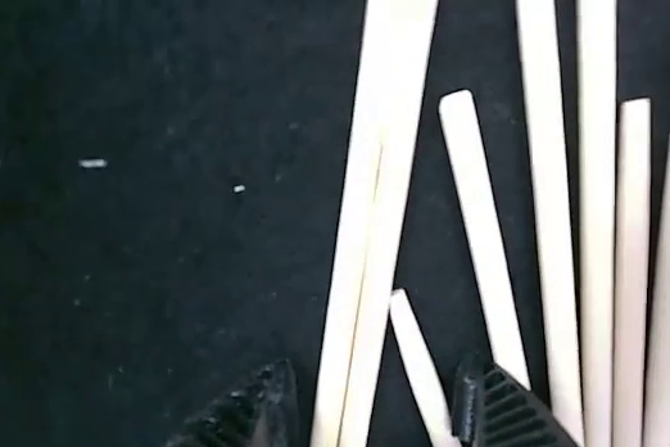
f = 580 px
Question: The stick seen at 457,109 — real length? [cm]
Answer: 5.5 cm.

